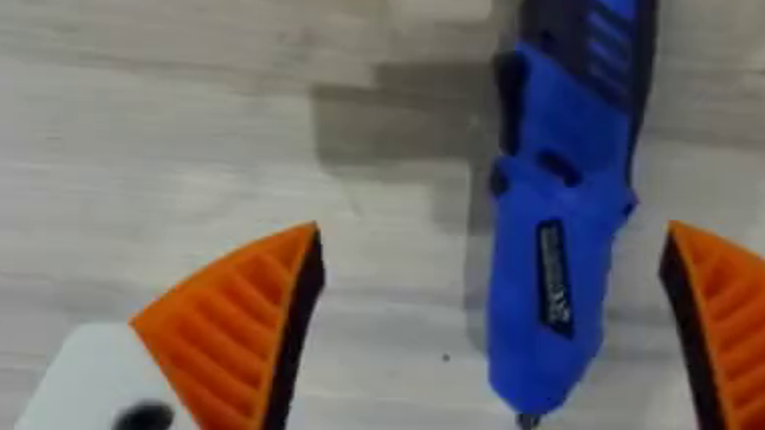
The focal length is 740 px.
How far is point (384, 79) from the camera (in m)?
0.283
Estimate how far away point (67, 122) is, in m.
0.285
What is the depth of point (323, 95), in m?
0.284
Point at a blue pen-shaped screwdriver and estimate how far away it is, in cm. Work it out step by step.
Location: (566, 144)
Opposite edges: (498, 151), (632, 167)
Size in pixels = √((632 − 498)² + (167 − 151)²) = 135 px
Physical size ≈ 4.9 cm
Depth = focal length × physical size / size in pixels = 740 × 4.9 / 135 = 26.9 cm
